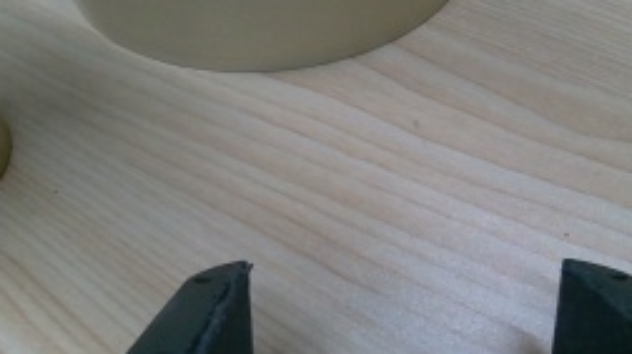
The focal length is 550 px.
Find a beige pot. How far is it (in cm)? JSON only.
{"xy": [224, 16], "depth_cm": 13.6}
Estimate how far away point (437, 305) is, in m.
0.114
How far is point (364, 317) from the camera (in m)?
0.113
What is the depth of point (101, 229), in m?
0.125
